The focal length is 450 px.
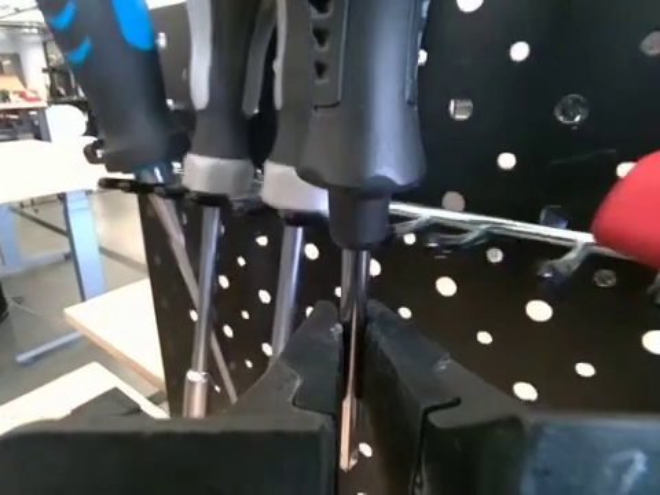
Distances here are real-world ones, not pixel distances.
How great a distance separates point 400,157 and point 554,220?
0.05 metres

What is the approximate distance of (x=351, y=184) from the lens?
8.2 centimetres

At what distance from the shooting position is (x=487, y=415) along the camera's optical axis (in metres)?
0.06

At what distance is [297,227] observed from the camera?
12.0 centimetres

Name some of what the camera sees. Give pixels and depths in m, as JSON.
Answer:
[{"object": "black-handled screwdriver", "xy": [365, 102], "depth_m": 0.079}]

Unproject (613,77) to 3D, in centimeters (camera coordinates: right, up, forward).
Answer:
(5.8, 3.5, 9.4)

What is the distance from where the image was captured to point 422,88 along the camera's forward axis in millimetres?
117

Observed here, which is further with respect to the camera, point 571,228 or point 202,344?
point 202,344

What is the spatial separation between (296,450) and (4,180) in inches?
82.51

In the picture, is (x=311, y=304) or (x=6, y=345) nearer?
(x=311, y=304)

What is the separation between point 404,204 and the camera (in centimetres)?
12.9

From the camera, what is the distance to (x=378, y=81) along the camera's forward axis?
0.257ft

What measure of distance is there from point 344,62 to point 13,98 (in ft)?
16.69

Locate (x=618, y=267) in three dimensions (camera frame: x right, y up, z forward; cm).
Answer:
(6.5, -0.4, 10.3)

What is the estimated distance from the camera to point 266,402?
61mm

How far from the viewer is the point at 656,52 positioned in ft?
0.29

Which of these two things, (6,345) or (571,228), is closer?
(571,228)
